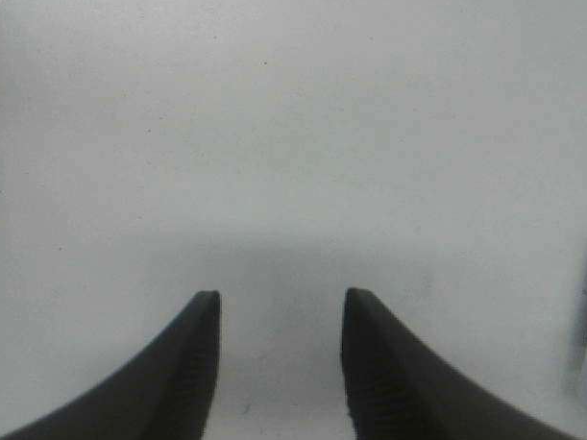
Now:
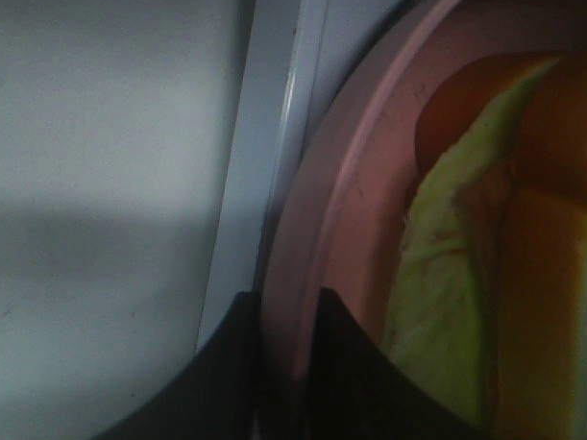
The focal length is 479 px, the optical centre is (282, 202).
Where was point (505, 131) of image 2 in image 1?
out of view
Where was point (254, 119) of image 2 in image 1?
out of view
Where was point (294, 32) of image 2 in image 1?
out of view
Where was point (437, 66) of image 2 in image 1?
out of view
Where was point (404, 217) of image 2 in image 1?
out of view
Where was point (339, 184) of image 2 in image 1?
out of view
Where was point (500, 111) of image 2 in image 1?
out of view
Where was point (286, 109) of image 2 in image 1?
out of view
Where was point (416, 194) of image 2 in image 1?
out of view
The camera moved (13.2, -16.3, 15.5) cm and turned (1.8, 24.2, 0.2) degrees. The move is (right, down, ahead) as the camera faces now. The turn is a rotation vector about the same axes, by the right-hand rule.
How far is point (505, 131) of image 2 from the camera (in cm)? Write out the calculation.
In image 1: out of view, so can't triangulate
Depth ≈ 12.5 cm
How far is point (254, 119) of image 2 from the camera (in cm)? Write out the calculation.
In image 1: out of view, so can't triangulate
Depth ≈ 14.3 cm
